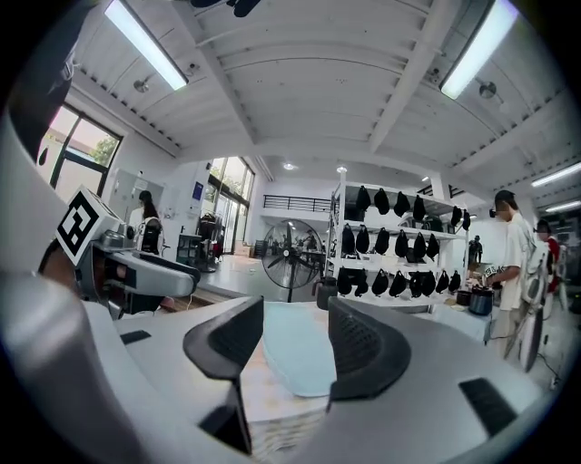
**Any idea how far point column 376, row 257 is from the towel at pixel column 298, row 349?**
That's roughly 3.9 feet.

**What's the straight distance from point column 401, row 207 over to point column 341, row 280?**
Just about 3.3 feet.

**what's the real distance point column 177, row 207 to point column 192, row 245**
Somewhere around 3.4 feet.

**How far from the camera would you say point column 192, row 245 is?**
10.0 feet or so.

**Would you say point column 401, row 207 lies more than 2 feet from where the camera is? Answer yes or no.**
Yes

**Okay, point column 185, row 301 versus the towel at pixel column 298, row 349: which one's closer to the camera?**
The towel at pixel column 298, row 349, by the look of it.

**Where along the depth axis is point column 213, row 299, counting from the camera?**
Somewhere near 5.7 feet.

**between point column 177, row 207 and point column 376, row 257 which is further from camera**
I think point column 177, row 207.

